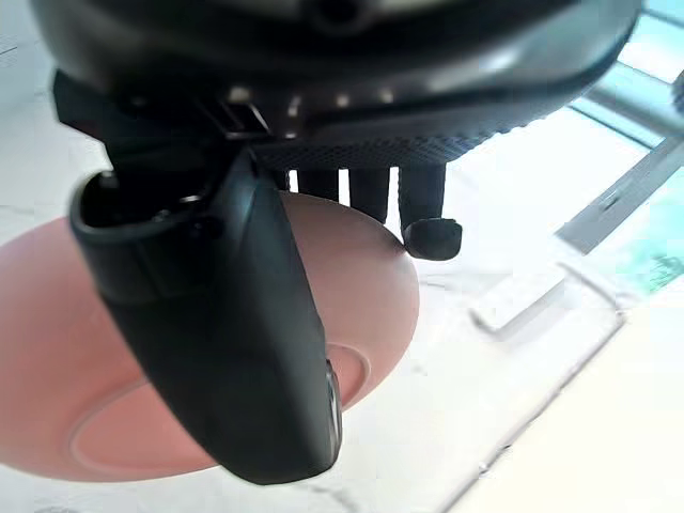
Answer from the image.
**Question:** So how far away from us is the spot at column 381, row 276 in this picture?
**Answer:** The spot at column 381, row 276 sits about 4.4 in away.

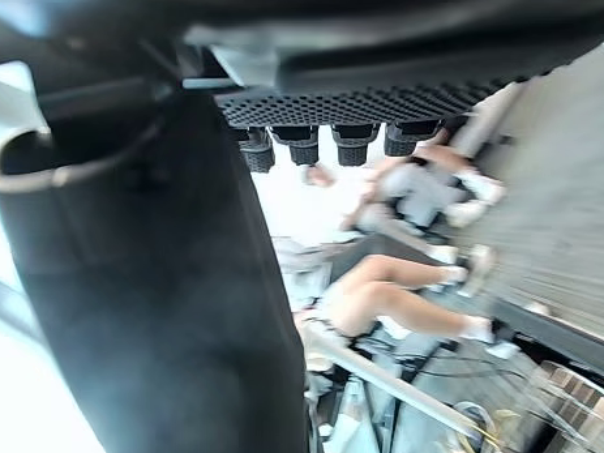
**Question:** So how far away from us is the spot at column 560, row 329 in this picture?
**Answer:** The spot at column 560, row 329 sits about 13.4 in away.

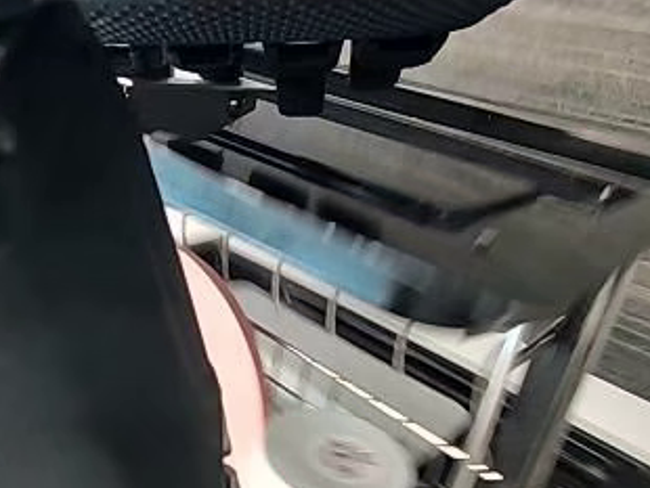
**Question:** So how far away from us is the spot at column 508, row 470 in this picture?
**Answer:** The spot at column 508, row 470 sits about 10.4 in away.

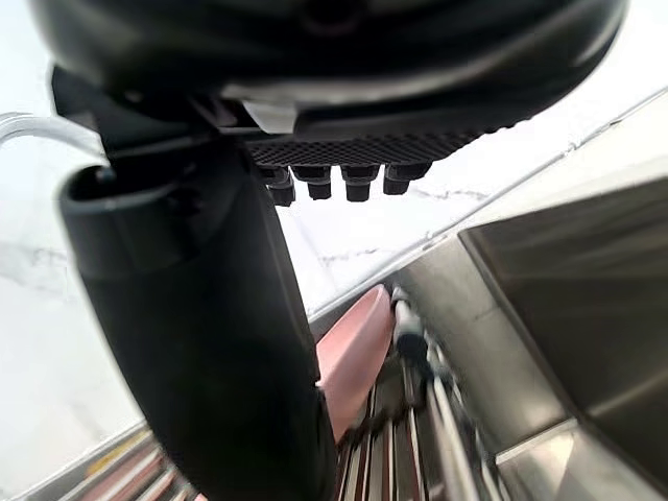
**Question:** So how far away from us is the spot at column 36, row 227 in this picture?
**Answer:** The spot at column 36, row 227 sits about 21.7 in away.

